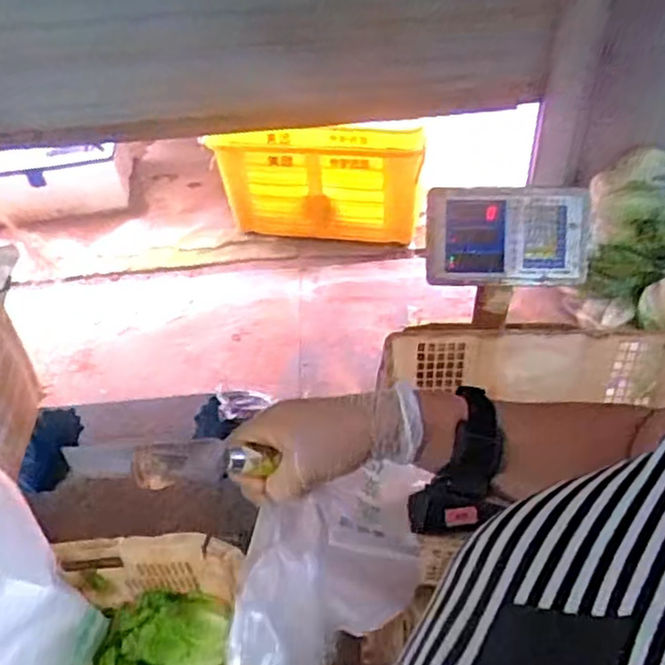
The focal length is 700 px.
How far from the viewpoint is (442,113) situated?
75.11 inches

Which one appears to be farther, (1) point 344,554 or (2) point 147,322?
(2) point 147,322

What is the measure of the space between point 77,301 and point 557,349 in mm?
1558

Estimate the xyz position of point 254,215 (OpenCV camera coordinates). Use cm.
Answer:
(-25.0, -37.6, 226.1)

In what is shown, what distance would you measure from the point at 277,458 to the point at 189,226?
6.639 ft

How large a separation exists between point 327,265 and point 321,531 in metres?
1.774

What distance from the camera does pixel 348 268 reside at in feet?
7.255

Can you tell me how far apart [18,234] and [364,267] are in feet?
3.887

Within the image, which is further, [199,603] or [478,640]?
[199,603]

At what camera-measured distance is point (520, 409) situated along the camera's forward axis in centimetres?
50.9

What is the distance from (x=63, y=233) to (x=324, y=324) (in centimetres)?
101.1

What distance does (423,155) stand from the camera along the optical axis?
6.657 feet

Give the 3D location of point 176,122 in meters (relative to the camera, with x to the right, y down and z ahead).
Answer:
(-0.413, -0.557, 1.868)

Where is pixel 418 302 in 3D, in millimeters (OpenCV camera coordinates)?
(255, -88, 2086)

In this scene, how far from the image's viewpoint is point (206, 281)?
2223 mm

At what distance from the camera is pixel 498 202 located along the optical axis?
106.0 centimetres

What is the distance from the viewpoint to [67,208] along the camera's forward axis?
95.45 inches

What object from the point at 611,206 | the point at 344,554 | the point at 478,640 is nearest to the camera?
the point at 478,640

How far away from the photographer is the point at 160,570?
3.626 feet

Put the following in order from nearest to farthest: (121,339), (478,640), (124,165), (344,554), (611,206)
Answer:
(478,640) → (344,554) → (611,206) → (121,339) → (124,165)

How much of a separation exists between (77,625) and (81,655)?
0.139ft

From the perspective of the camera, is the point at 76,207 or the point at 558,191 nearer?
the point at 558,191

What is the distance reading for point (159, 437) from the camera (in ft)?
5.610
